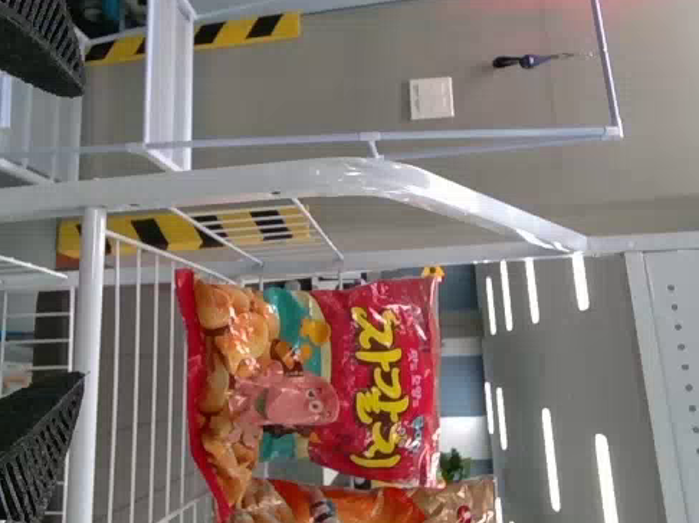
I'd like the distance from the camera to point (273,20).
1.716 metres.
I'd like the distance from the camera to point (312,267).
0.515 metres.
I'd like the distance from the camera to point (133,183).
0.275 metres.
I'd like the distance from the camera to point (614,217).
1.472 metres.
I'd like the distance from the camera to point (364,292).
0.463 metres.
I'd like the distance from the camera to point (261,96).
1.683 metres.
